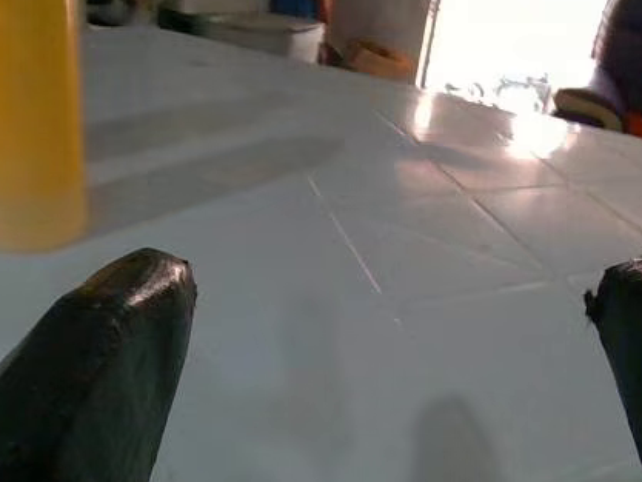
What's farther from the viewpoint: point (619, 364) or point (31, 114)?

point (31, 114)

Camera-wise, point (348, 220) or point (462, 464), which is closer?

point (462, 464)

point (66, 51) further than 40 cm from cam
Return a boolean.

false

Please give distance of point (462, 464) from point (417, 185).

25.0 cm

